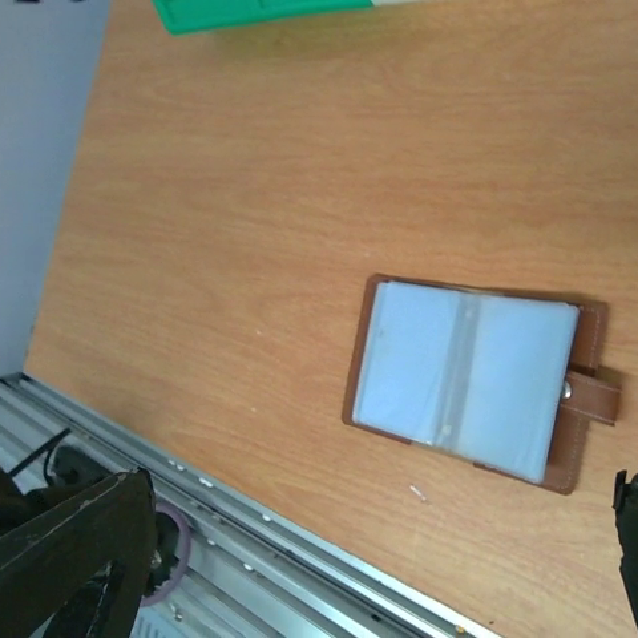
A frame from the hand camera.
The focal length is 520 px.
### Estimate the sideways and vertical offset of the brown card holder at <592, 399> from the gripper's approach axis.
Right 107 mm; down 84 mm.

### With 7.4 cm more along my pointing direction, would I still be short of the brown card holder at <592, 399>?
Yes.

